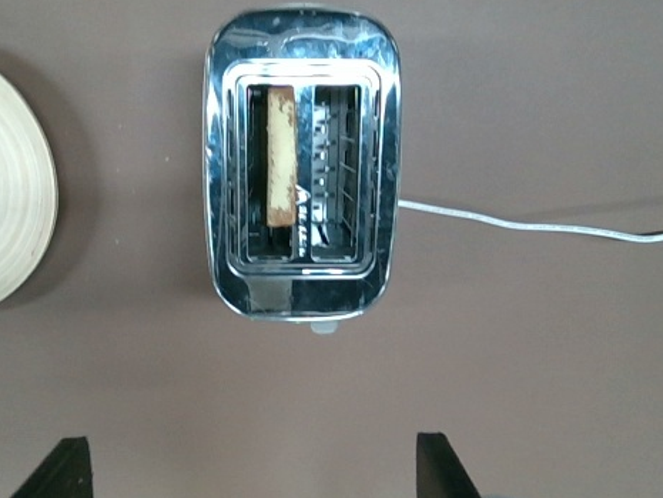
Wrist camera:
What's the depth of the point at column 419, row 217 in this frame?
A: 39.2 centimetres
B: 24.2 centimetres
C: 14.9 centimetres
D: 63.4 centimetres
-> D
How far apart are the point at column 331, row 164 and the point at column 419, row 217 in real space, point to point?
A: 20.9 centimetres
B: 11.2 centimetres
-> A
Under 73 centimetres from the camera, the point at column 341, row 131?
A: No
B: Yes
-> B
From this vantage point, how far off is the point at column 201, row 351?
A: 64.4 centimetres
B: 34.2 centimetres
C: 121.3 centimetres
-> A
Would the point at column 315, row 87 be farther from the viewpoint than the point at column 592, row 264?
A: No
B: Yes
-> A
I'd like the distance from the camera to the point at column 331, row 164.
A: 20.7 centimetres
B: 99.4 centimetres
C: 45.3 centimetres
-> C
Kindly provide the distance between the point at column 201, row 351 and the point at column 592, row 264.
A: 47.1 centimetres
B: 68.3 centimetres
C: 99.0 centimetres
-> A
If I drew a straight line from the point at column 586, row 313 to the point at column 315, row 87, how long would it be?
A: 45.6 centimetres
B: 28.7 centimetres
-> A
